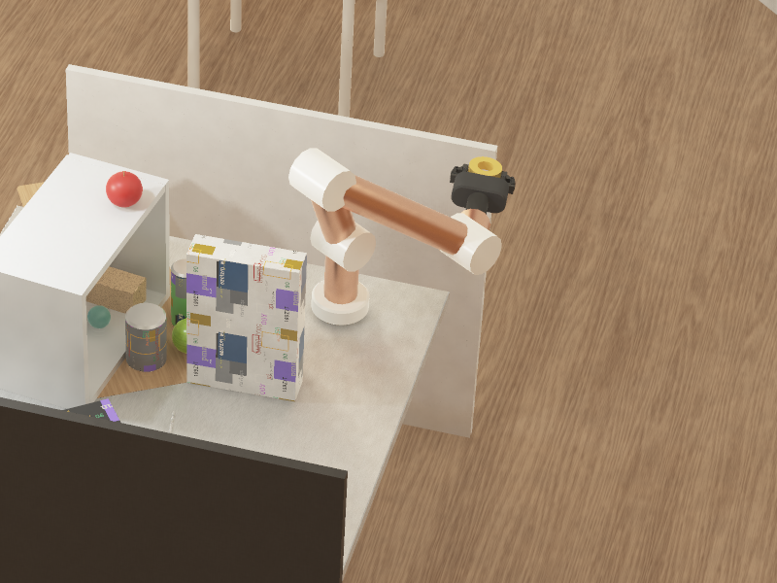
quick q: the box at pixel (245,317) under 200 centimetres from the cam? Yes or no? No.
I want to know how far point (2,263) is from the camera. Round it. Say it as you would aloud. Four hundred sixty-nine centimetres.
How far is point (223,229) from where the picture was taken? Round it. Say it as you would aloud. Five hundred sixty centimetres.
